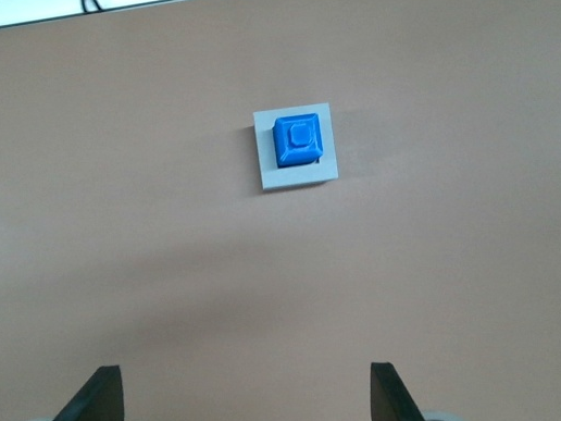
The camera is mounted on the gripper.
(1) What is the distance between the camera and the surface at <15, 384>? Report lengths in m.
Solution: 0.548 meters
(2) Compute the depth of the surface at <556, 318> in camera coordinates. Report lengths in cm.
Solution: 58.2 centimeters
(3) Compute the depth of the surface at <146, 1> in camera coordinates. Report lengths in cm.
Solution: 55.9 centimeters
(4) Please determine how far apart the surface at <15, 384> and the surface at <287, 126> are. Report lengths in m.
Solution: 0.495 meters
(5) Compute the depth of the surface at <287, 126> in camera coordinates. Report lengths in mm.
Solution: 443 millimeters
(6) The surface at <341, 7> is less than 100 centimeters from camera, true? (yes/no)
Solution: Yes
